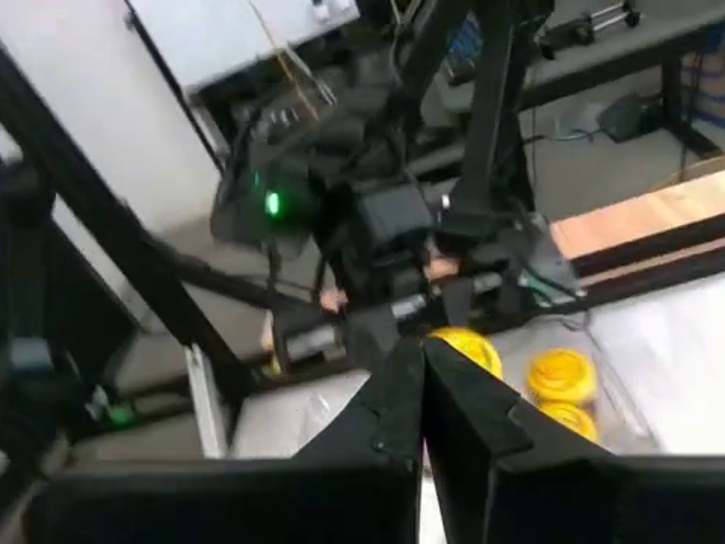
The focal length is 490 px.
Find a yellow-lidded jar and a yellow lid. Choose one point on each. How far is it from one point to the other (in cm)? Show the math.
Yellow-lidded jar: at (570, 410), depth: about 35.6 cm
Yellow lid: at (562, 380), depth: about 37.2 cm
Offset in the image plane: about 1.9 cm
Depth offset = 37.2 - 35.6 = 1.6 cm
Total distance = sqrt(offset in the image plane^2 + depth offset^2) = sqrt(1.9^2 + 1.6^2) = 2.5 cm
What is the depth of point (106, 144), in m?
2.976
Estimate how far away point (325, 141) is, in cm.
35.7
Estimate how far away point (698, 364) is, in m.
0.449
